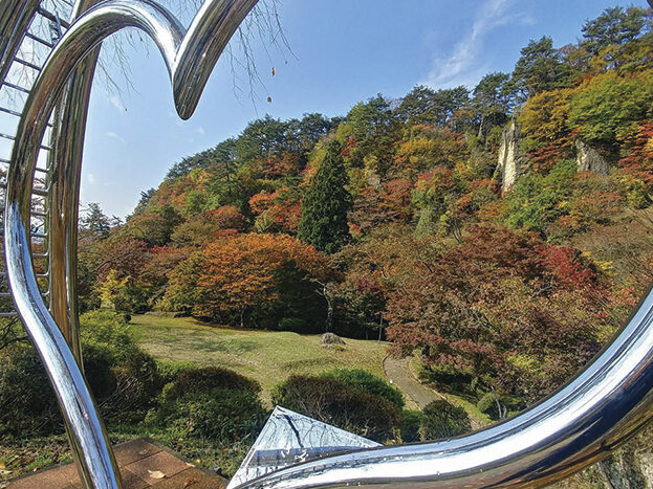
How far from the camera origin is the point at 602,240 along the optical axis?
6.92m

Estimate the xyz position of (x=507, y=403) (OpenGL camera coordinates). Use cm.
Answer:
(265, -233, -584)

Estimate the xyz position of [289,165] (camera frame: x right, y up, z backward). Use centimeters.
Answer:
(-175, 374, -1882)

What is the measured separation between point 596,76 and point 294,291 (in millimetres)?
11569

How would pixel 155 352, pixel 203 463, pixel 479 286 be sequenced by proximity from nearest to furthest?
pixel 203 463 < pixel 479 286 < pixel 155 352

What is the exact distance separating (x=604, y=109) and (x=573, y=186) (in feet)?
9.43

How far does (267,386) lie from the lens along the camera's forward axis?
265 inches

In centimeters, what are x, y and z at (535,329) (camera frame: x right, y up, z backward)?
(266, -108, -510)

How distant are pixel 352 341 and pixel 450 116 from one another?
1356 cm

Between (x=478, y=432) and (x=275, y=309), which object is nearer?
(x=478, y=432)

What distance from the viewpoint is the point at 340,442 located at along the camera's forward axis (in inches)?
84.5

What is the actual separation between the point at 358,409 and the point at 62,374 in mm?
4143

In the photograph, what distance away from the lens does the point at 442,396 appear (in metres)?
6.83

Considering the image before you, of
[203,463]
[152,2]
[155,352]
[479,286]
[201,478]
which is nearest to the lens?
[152,2]

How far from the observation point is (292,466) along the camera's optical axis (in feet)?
1.44

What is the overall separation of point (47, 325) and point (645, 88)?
13.5m

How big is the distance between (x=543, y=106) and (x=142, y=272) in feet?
46.8

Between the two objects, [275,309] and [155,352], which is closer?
[155,352]

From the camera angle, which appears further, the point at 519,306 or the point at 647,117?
the point at 647,117

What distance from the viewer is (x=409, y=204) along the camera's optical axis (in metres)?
14.3

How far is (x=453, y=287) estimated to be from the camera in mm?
6709

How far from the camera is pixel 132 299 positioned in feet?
39.8

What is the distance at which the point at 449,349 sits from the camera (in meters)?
6.67
